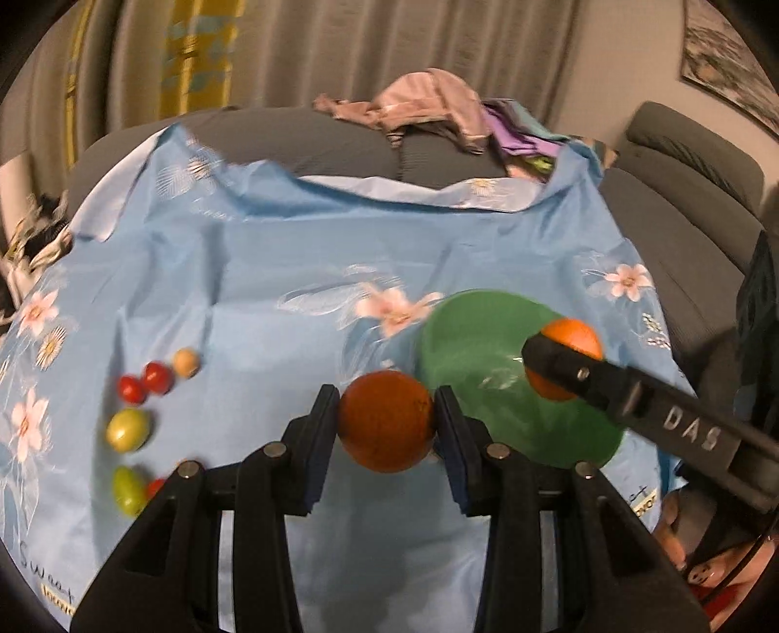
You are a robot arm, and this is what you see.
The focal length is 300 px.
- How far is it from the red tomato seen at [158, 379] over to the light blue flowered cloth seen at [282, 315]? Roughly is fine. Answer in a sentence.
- Measured in 3D, the distance from the red tomato seen at [158, 379] to the light blue flowered cloth seen at [282, 315] is 6in.
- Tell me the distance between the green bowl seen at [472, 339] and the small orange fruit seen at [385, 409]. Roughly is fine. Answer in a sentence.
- Going straight from the green bowl seen at [472, 339] to the small orange fruit seen at [385, 409] covers 8in.
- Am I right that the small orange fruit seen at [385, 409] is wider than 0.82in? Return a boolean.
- True
